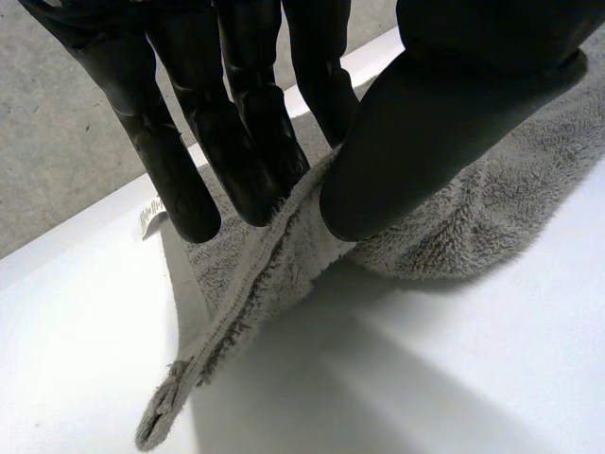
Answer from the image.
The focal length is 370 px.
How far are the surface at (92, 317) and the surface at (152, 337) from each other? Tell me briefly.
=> Taking depth into account, the surface at (92, 317) and the surface at (152, 337) are 8.2 centimetres apart.
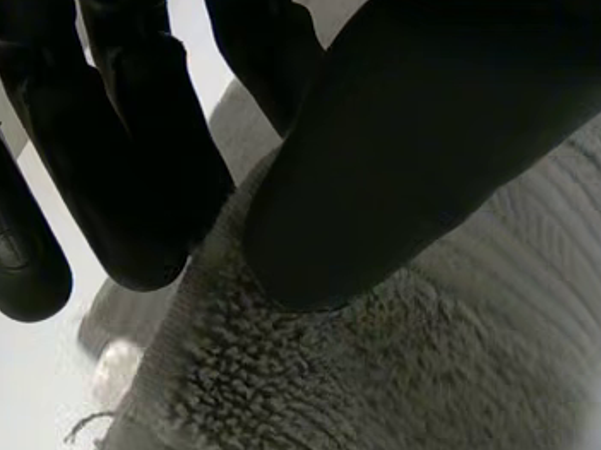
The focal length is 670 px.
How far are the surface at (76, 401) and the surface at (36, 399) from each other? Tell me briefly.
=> Taking depth into account, the surface at (76, 401) and the surface at (36, 399) are 4.6 centimetres apart.
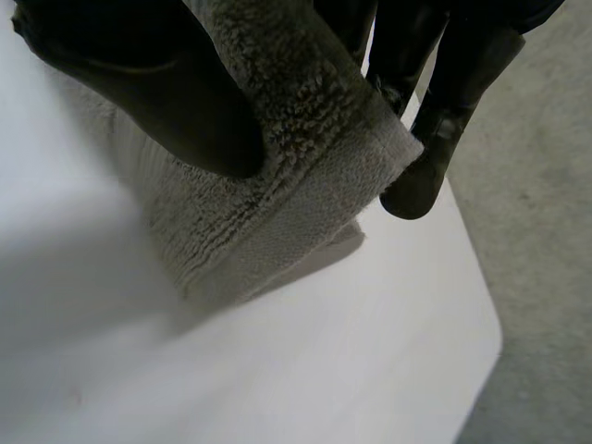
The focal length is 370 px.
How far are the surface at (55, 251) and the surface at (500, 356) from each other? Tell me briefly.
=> Taking depth into account, the surface at (55, 251) and the surface at (500, 356) are 73.7 centimetres apart.
